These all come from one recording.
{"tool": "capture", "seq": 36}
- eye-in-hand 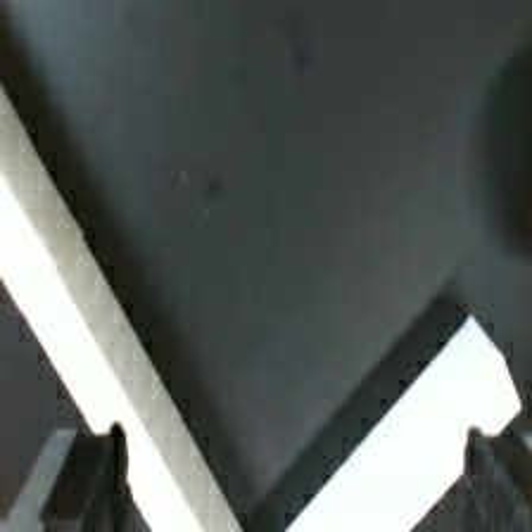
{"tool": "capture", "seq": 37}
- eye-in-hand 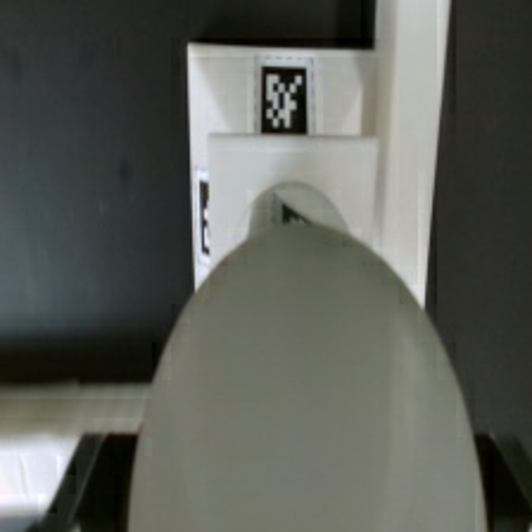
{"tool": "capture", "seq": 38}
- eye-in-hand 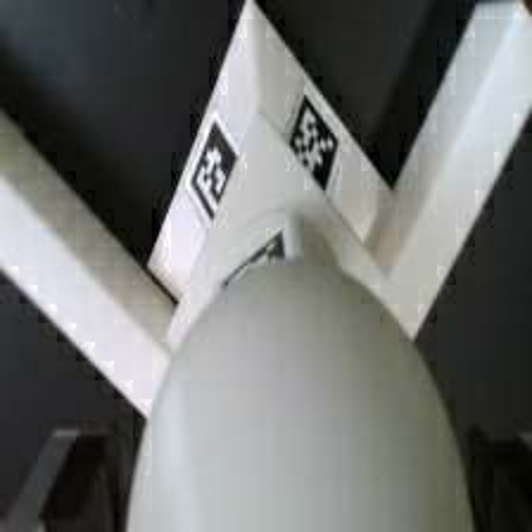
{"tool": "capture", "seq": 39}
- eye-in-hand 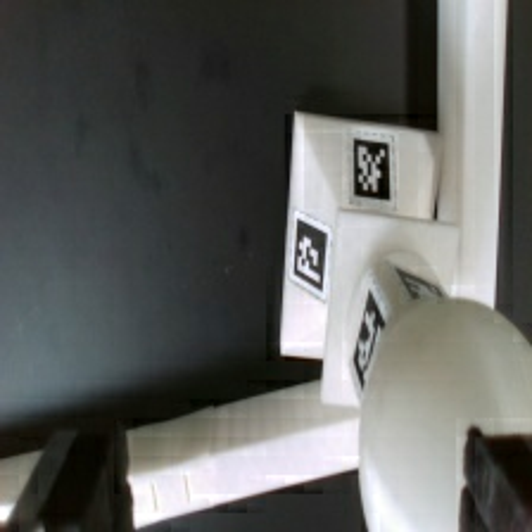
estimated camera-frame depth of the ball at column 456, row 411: 0.104 metres
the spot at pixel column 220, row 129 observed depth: 0.220 metres
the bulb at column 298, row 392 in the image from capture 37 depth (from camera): 0.066 metres
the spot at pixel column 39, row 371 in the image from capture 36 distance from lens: 0.214 metres
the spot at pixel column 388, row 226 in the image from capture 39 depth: 0.170 metres
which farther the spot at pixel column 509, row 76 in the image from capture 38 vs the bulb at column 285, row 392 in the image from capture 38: the spot at pixel column 509, row 76 in the image from capture 38
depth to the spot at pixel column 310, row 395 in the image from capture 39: 0.241 metres
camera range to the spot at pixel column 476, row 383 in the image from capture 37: 0.209 metres
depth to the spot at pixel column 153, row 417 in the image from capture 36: 0.197 metres
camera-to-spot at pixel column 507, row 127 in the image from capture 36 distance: 0.195 metres
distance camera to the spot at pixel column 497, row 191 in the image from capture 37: 0.191 metres
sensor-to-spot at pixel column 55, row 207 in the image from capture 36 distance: 0.189 metres
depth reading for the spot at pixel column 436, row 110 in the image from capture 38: 0.174 metres
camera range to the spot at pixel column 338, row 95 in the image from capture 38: 0.176 metres
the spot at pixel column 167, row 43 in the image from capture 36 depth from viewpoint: 0.185 metres
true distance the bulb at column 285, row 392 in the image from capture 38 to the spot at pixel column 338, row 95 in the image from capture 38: 0.140 metres
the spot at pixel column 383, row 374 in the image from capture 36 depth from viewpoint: 0.218 metres
